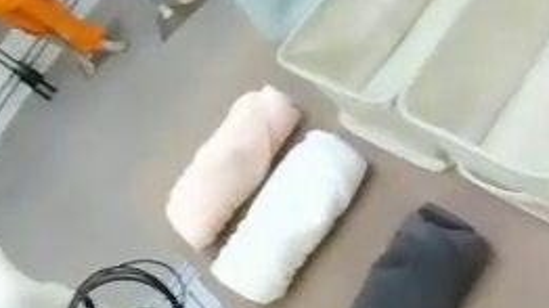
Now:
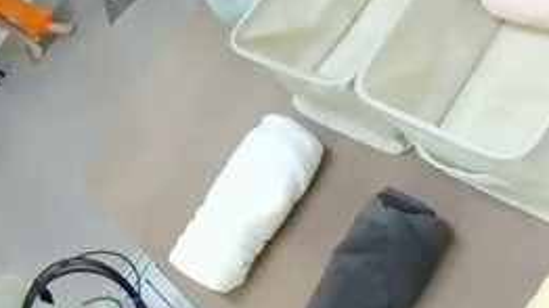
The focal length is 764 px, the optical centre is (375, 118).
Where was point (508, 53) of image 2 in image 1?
out of view
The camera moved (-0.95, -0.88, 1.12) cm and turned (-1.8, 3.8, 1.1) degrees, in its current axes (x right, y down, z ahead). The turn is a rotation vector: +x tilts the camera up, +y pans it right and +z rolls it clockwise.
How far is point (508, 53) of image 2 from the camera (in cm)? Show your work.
Same point in image 1: out of view, so can't triangulate
Estimated depth ≈ 80.5 cm
